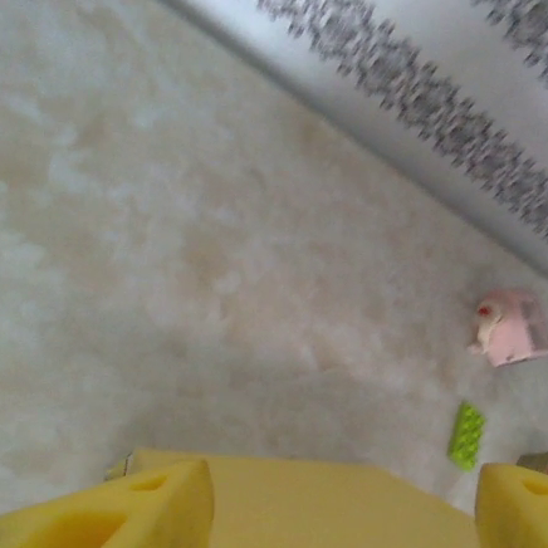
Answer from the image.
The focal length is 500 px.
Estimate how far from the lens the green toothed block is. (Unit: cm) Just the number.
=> 50.3
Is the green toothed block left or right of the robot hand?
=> right
